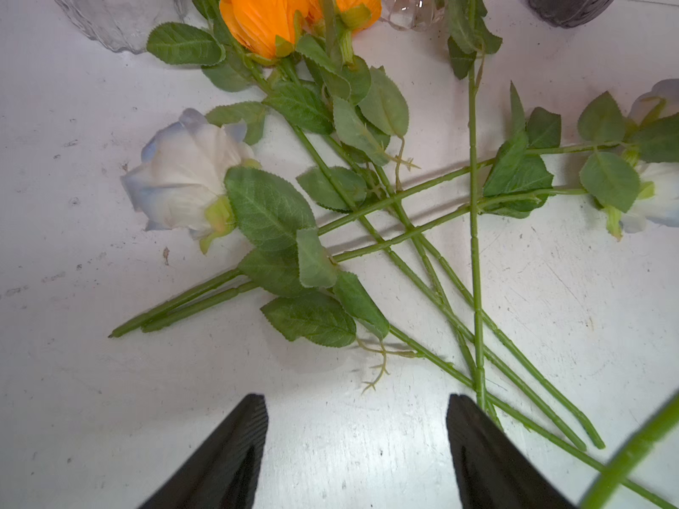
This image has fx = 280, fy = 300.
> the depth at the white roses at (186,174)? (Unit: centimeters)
about 14.6 cm
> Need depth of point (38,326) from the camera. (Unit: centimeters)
about 17.1 cm
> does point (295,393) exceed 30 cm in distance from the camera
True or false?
false
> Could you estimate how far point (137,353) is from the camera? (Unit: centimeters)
about 17.5 cm
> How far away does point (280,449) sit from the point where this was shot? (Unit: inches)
about 6.9 in
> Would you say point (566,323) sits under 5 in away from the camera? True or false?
false
